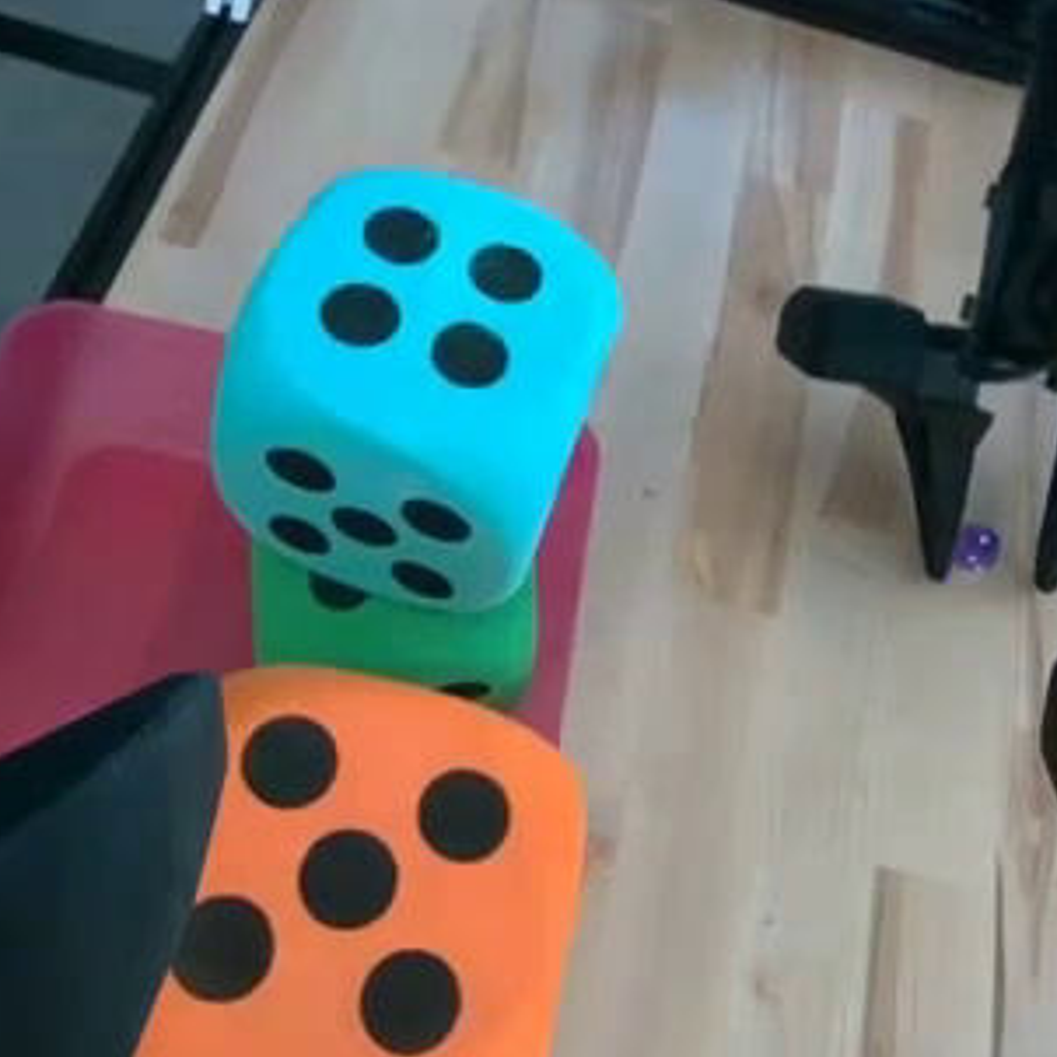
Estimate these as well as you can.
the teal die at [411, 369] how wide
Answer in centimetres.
7.7 centimetres.
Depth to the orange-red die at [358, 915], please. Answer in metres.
0.194 metres.
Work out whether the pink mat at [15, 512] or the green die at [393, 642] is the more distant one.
The pink mat.
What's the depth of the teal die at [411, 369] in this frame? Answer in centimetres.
24.6 centimetres.
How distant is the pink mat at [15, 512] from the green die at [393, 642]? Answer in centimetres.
15.0 centimetres.
